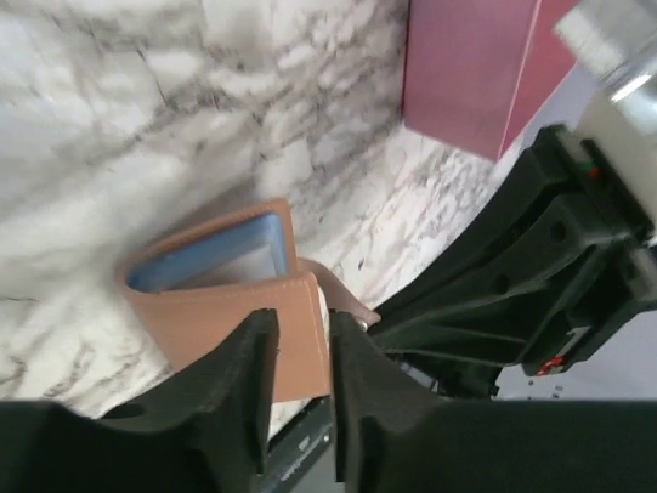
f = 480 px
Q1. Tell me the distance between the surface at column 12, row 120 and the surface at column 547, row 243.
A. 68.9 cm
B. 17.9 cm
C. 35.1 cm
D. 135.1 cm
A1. B

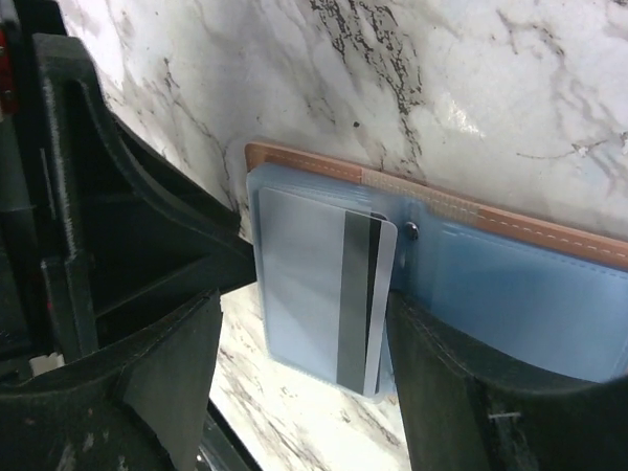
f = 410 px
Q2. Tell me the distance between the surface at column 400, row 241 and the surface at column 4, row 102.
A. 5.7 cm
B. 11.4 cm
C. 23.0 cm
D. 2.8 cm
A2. B

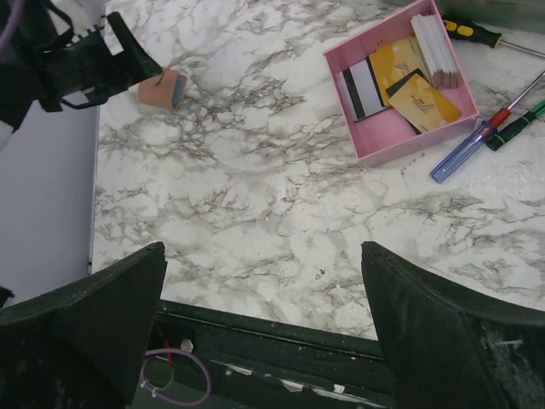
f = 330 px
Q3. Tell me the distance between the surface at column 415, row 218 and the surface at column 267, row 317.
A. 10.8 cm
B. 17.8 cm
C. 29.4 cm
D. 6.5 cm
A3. C

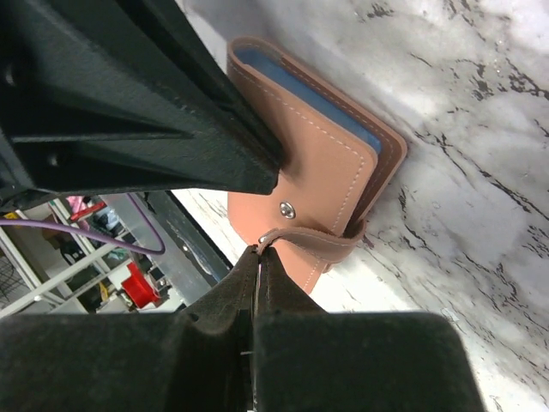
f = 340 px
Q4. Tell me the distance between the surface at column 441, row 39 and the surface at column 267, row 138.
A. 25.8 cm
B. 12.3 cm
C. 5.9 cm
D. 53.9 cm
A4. C

